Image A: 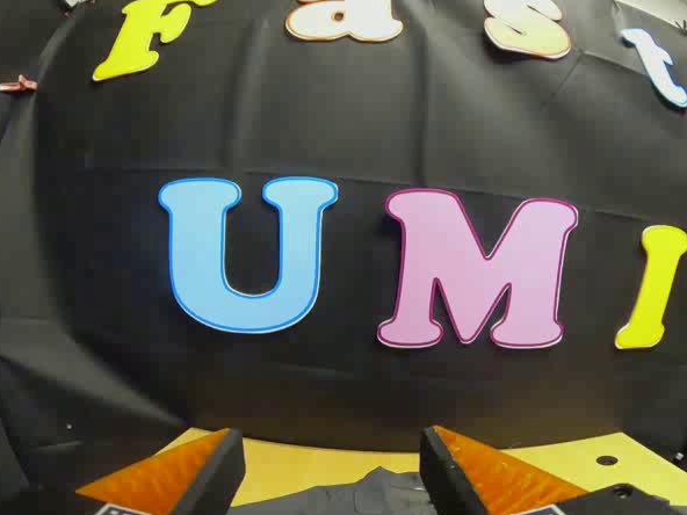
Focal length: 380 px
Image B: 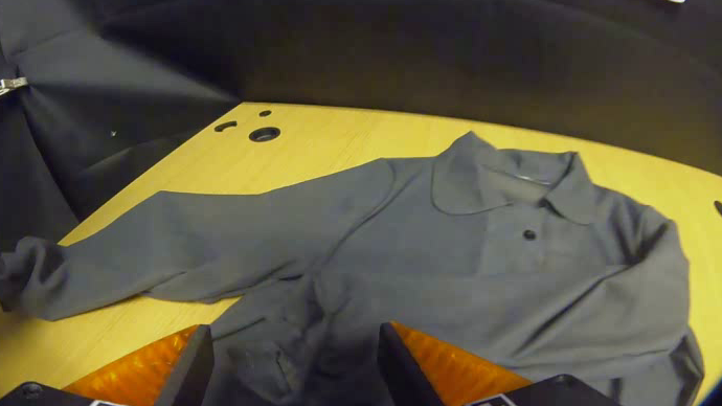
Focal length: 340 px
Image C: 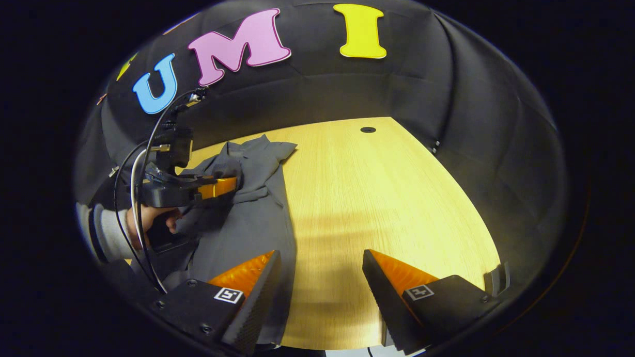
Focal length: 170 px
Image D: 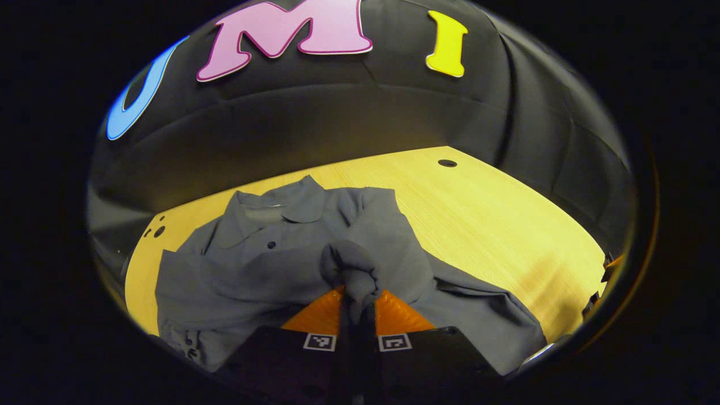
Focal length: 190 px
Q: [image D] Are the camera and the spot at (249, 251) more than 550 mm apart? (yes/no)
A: no
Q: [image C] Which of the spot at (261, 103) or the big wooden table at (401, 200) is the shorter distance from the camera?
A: It's the big wooden table at (401, 200).
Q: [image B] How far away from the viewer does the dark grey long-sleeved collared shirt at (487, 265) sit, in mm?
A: 301 mm or so.
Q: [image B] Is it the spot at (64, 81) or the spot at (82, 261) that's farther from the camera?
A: The farther one is the spot at (64, 81).
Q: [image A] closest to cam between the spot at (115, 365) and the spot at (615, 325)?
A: Looks like the spot at (615, 325).
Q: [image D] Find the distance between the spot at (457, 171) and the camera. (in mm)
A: The spot at (457, 171) sits about 393 mm away.
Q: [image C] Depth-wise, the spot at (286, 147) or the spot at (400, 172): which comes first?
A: The spot at (400, 172), by the look of it.
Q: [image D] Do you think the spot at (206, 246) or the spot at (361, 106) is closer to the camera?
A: It's the spot at (206, 246).
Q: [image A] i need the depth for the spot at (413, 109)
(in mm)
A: It's roughly 615 mm from the lens.
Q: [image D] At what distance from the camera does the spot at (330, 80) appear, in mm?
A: That's 286 mm.
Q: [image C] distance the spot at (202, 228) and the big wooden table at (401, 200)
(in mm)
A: Looks like 393 mm.
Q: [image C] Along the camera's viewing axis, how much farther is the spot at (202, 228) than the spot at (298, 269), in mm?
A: Estimated 75 mm.
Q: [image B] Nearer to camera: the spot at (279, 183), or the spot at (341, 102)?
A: Should be the spot at (279, 183).
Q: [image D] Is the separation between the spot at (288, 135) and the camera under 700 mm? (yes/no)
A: yes
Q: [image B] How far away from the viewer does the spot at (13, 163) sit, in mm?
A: Somewhere near 439 mm.
